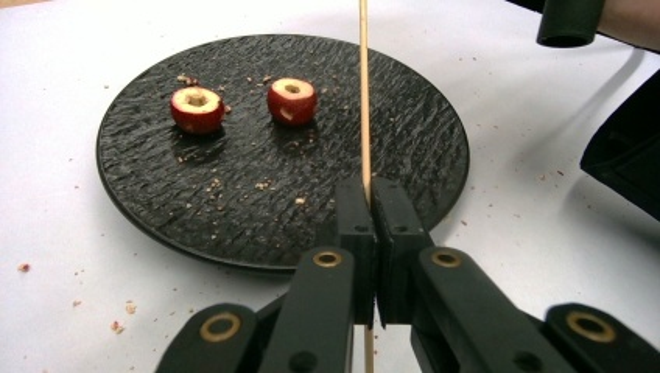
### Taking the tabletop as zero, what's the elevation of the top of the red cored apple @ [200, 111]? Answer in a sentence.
The top of the red cored apple @ [200, 111] is 3.0 cm above the tabletop.

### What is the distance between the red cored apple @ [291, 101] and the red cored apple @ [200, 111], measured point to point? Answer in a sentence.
The distance separating the red cored apple @ [291, 101] and the red cored apple @ [200, 111] is roughly 5.2 cm.

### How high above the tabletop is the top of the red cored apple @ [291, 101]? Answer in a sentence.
The top of the red cored apple @ [291, 101] is 2.9 cm above the tabletop.

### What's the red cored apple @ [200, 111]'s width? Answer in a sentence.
The red cored apple @ [200, 111] measures 2.7 cm across.

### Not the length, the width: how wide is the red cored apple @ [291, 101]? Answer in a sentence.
The width across the red cored apple @ [291, 101] works out to 3.0 cm.

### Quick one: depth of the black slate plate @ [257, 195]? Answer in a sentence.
In this image, the depth of the black slate plate @ [257, 195] is roughly 17.4 cm.

